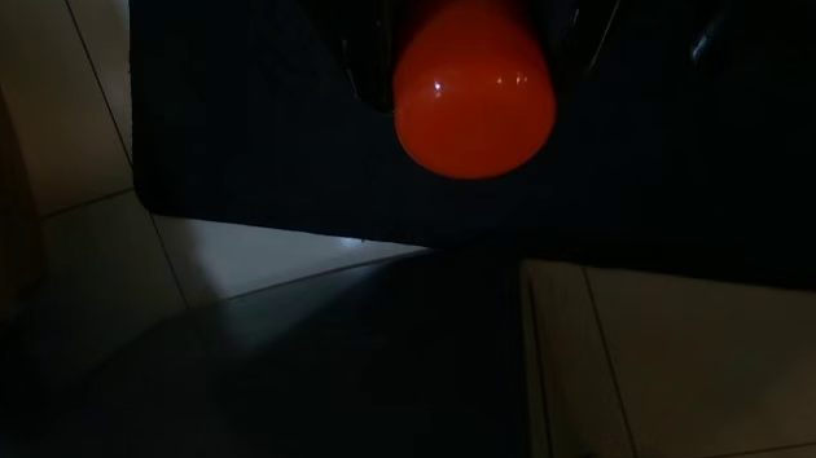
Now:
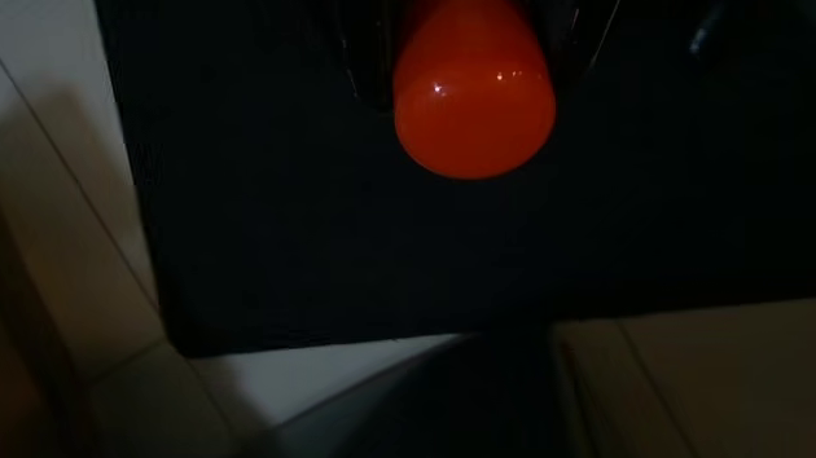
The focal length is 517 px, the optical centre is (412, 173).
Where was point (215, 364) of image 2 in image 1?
[177, 226]
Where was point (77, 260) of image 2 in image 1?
[55, 89]
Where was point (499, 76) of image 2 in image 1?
moved
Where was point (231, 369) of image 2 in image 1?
[191, 234]
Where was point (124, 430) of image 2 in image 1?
[73, 271]
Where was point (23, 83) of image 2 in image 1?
out of view
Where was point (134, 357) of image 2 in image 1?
[96, 201]
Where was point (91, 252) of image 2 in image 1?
[71, 84]
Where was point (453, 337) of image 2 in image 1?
[420, 249]
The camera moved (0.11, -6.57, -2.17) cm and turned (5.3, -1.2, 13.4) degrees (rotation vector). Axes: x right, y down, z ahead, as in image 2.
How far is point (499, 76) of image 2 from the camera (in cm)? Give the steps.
Same point in image 1: it moved, so can't triangulate
Depth by eye ≈ 6.8 cm
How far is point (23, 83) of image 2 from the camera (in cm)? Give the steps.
Same point in image 1: out of view, so can't triangulate
Depth by eye ≈ 74.0 cm
